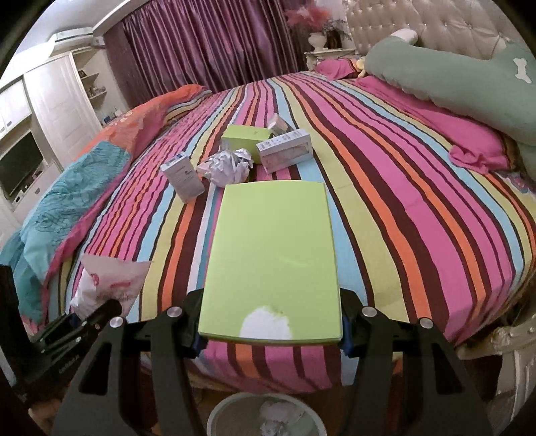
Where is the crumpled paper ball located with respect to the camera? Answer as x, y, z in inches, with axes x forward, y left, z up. (11.4, 2.6, 3.1)
